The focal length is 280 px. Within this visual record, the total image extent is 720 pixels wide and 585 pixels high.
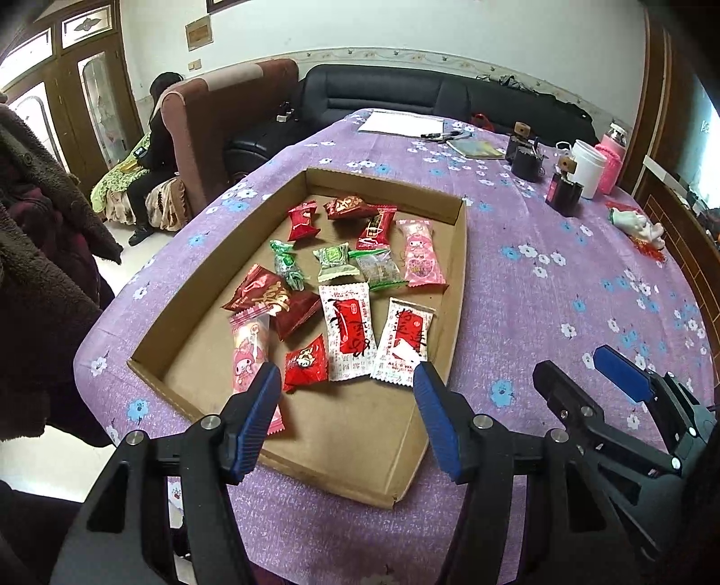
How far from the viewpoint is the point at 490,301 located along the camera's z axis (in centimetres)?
23.3

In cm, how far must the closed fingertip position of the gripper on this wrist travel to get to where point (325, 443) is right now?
6.7

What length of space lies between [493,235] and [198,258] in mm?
339

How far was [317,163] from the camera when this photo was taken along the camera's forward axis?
410 millimetres

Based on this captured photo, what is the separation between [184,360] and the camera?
196 mm

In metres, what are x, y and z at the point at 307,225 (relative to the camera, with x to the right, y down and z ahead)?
(-0.039, -0.071, 0.270)

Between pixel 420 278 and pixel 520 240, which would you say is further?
pixel 520 240

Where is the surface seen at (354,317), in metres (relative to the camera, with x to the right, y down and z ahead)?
(0.006, 0.015, 0.199)

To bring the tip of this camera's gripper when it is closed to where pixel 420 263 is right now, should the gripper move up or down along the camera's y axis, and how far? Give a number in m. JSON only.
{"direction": "up", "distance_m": 0.064}

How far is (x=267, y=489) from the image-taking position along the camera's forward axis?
132 millimetres

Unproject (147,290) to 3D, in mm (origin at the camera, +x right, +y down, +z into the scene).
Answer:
(-208, -6, 237)

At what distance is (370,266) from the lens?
0.230m

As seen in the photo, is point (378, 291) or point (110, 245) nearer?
point (378, 291)

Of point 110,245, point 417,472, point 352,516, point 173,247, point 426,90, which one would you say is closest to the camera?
point 352,516

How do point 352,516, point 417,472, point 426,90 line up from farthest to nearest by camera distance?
point 426,90, point 417,472, point 352,516

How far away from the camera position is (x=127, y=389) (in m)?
0.166

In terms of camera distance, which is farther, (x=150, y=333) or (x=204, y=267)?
(x=204, y=267)

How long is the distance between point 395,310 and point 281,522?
0.562ft

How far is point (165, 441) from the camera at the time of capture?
0.066m

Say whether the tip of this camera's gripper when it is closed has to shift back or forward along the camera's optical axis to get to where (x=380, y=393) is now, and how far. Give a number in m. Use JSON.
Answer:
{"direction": "forward", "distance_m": 0.050}

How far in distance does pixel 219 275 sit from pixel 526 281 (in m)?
0.307

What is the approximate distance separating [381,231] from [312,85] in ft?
5.180

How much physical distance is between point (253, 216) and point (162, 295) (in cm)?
12.4

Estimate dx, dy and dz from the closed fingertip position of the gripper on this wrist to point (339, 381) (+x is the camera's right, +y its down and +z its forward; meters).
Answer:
(-0.005, 0.025, 0.056)

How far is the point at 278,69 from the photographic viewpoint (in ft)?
4.062

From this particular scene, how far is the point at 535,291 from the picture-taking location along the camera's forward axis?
0.240 meters

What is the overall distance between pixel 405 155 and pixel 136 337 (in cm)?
47.9
